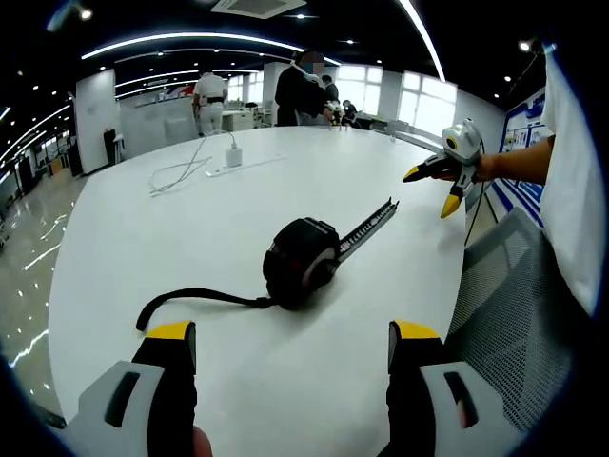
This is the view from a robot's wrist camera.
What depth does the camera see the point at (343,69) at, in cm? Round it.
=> ~454 cm
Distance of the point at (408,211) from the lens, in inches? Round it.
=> ~16 in
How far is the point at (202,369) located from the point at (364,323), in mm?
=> ~175 mm
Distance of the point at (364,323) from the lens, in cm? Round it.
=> ~20 cm
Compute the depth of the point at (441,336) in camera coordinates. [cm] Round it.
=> ~18 cm
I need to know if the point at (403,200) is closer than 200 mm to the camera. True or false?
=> False
